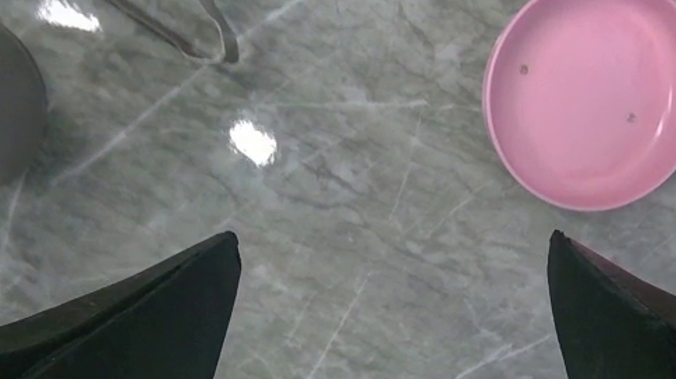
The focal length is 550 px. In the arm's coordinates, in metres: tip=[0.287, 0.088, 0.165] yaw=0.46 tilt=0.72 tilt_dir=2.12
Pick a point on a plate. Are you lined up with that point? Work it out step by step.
Plate: pixel (595, 89)
Spot straight below the gripper: (424, 167)
Gap right in the picture: about 0.089 m
Gap up in the picture: about 0.042 m
Picture right, in the arm's axes = (cos(yaw), sin(yaw)) = (cos(0.46), sin(0.46)) = (0.896, 0.444)
Picture up, in the arm's axes = (-sin(yaw), cos(yaw)) = (-0.444, 0.896)
Move = gap right * picture right + gap up * picture up = 0.089 * (0.896, 0.444) + 0.042 * (-0.444, 0.896) = (0.061, 0.077) m
Goal = tip + move = (0.287, 0.088) + (0.061, 0.077) = (0.348, 0.165) m
Length of the move = sqrt(0.061^2 + 0.077^2) = 0.098 m
Lined up (within 0.02 m)? 0.098 >= 0.02, so no
